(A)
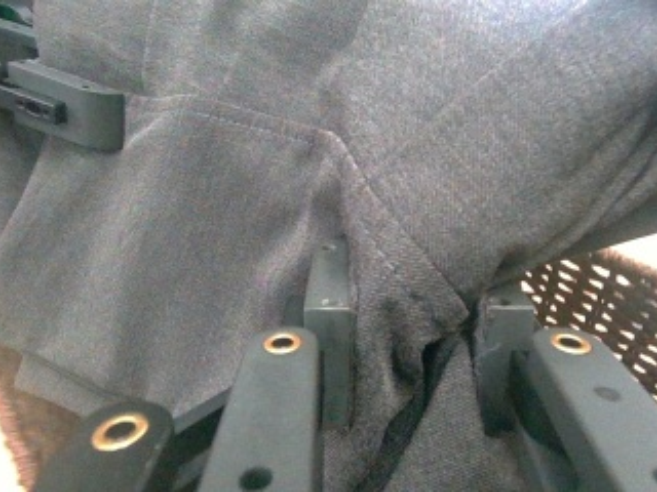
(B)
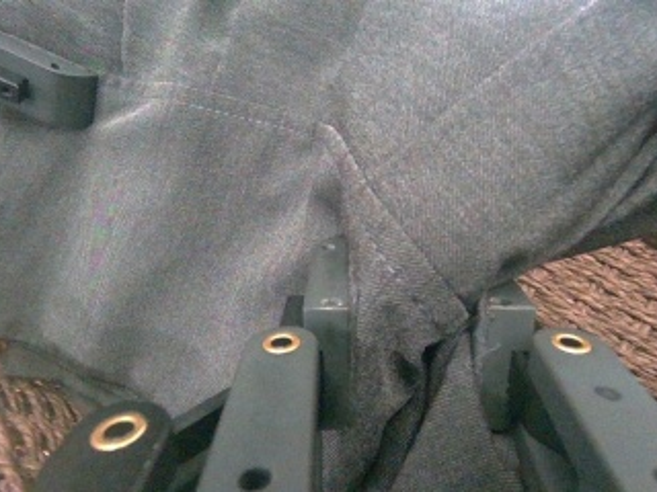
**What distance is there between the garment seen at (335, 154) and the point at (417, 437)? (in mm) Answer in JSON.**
{"value_mm": 61}

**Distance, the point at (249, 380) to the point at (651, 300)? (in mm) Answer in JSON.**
{"value_mm": 214}

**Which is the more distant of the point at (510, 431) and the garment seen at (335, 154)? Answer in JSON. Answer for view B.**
{"value": "garment seen at (335, 154)"}

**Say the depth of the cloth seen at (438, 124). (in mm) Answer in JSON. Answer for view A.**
{"value_mm": 86}

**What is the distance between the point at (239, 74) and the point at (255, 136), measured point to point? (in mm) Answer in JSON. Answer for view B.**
{"value_mm": 18}

